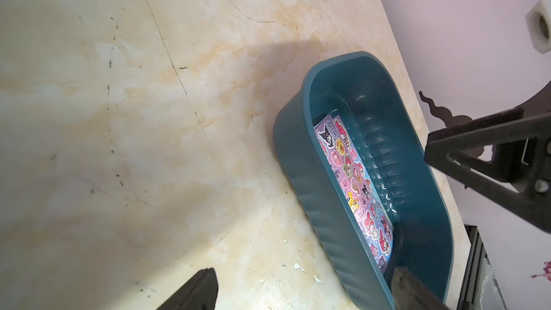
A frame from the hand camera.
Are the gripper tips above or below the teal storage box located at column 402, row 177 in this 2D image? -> below
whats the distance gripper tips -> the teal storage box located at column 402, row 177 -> 24.2cm
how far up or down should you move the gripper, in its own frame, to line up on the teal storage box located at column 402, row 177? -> down 5.9cm
